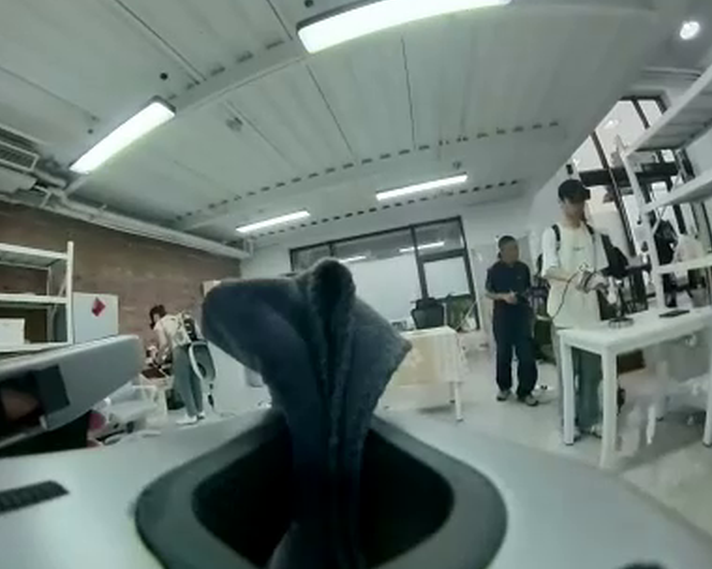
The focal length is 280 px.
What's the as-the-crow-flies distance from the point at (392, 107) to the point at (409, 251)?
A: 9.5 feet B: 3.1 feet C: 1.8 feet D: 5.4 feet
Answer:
A
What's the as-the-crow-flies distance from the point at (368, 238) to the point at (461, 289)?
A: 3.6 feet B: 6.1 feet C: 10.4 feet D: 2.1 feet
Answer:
B
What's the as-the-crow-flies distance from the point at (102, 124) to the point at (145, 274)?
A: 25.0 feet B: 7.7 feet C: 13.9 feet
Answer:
B
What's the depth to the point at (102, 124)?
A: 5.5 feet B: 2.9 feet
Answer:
A
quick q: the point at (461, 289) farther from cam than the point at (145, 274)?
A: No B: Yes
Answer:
B
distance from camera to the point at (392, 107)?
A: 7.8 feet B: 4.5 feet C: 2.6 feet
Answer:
A
